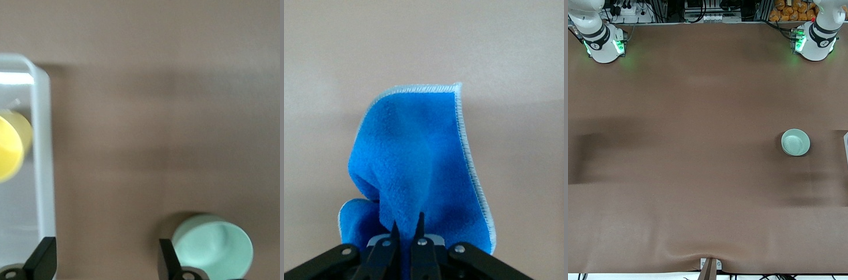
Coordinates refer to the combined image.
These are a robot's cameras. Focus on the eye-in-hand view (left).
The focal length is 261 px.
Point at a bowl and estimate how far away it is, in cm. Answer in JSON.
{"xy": [213, 247], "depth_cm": 41.6}
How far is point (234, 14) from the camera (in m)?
0.318
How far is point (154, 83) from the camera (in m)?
0.338
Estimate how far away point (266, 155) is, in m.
0.376
